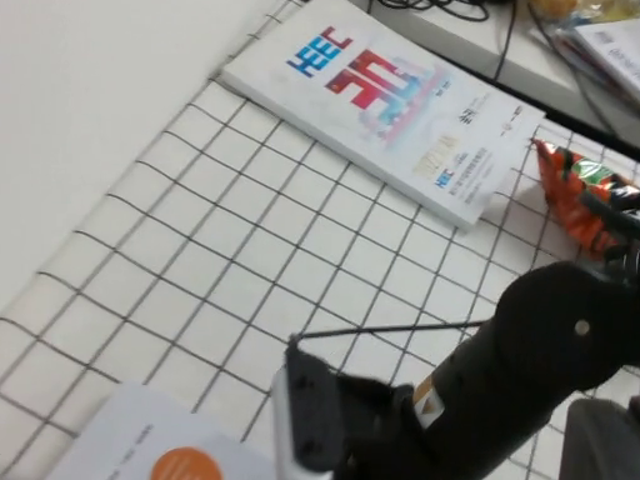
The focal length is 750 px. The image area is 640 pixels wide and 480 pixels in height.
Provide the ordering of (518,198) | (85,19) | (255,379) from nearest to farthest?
1. (85,19)
2. (255,379)
3. (518,198)

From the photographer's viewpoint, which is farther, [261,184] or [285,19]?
[285,19]

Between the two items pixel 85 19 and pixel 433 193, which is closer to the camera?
pixel 85 19

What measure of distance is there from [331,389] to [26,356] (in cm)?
27.2

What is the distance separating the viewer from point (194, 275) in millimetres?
631

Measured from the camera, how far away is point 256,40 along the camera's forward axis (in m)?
0.858

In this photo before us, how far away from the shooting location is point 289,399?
367mm

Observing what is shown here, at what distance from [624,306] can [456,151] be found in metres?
0.500

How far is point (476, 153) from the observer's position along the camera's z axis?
0.822 meters

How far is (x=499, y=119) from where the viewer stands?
0.873 meters

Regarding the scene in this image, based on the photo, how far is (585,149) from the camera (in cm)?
88.5

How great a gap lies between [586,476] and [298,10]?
881 mm

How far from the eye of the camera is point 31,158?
492mm

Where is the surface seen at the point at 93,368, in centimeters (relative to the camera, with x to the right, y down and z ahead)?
(-16.6, 9.4, 55.5)

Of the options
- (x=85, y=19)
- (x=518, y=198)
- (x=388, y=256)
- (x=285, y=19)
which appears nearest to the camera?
(x=85, y=19)

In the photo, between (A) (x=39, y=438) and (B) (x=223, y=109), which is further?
(B) (x=223, y=109)

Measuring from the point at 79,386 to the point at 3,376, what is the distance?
2.03 inches

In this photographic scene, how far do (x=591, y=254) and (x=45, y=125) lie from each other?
52.0 centimetres

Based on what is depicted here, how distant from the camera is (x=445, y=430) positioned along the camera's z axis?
378 mm

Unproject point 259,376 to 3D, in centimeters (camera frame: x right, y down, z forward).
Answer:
(-4.7, 10.6, 58.2)

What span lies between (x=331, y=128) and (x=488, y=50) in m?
0.251

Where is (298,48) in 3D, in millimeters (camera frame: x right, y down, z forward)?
(-25, -217, 865)

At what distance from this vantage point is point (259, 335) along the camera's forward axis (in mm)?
608
